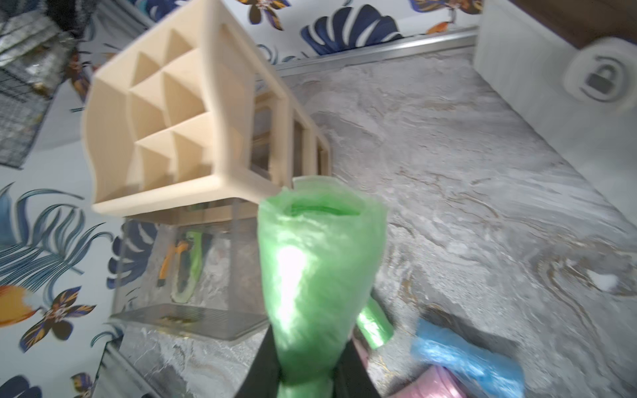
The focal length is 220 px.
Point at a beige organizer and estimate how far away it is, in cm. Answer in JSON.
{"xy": [176, 151], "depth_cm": 20.3}
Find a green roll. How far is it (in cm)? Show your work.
Position in the image: (377, 329)
Opposite edges: (360, 330), (385, 315)
Apparent size = √((385 − 360)² + (330 − 315)²) = 29 px
Actual size ≈ 3.8 cm
Depth = focal length × actual size / apparent size = 220 × 3.8 / 29 = 28.8 cm
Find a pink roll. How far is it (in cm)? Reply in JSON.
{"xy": [436, 384], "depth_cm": 25.0}
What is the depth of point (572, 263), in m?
0.25
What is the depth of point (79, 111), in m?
0.49
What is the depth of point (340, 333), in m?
0.07
